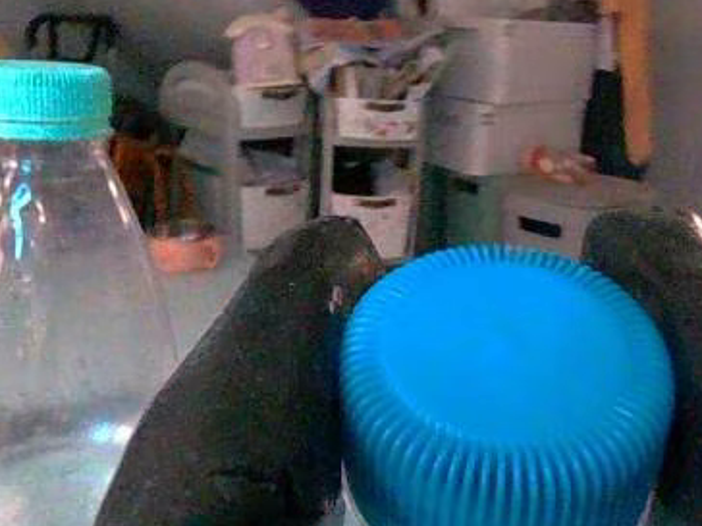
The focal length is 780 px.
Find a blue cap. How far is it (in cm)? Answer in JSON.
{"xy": [508, 380], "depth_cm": 6.6}
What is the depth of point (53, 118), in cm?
16.1
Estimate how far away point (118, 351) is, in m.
0.168
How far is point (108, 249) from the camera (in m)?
0.170
